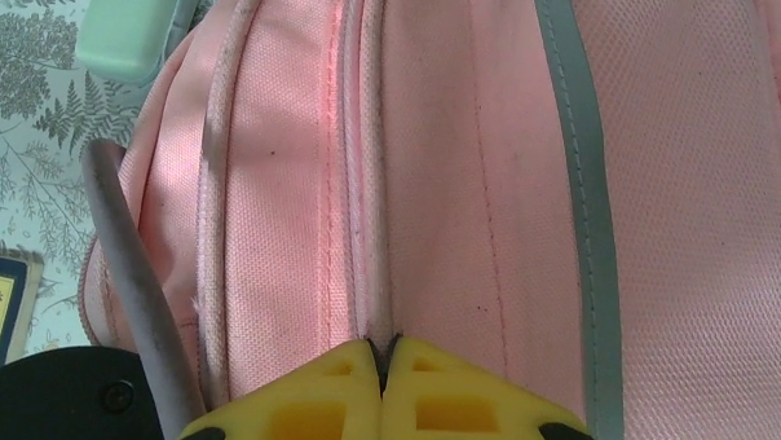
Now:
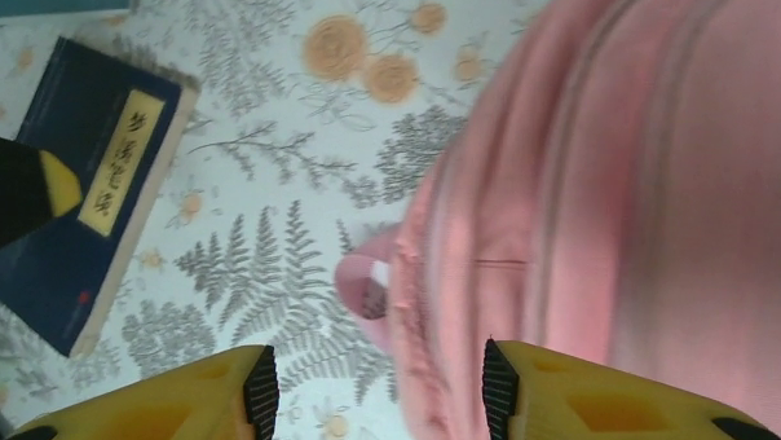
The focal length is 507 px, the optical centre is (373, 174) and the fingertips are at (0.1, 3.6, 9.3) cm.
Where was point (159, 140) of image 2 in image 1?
[16, 309]
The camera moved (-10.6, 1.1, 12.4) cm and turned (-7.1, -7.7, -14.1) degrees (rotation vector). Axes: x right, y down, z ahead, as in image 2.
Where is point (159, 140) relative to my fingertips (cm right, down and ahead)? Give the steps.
Same point in image 1: (16, 309)
Lens distortion: too large to triangulate
Depth by eye ≈ 31.3 cm
Right of the camera = (x − centre x) × depth ÷ focal length = (159 − 373) × 31.3 ÷ 507 = -13.2 cm
Down from the camera = (y − centre y) × depth ÷ focal length = (140 − 174) × 31.3 ÷ 507 = -2.1 cm
Offset = (right, down, depth) − fingertips = (-13.2, -2.1, 31.3) − (0.1, 3.6, 9.3) = (-13.3, -5.7, 22.0) cm
Between the fingers? no
